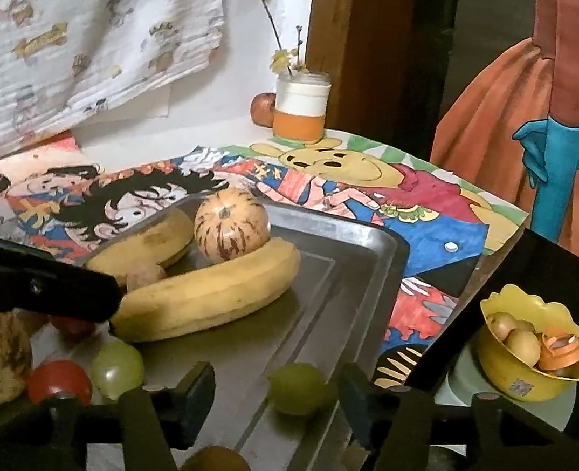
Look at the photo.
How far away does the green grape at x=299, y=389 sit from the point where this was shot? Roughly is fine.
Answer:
Approx. 17 centimetres
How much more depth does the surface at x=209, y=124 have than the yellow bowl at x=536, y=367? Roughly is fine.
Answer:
Approx. 15 centimetres
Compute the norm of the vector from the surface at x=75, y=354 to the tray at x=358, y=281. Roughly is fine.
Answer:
Approx. 19 centimetres
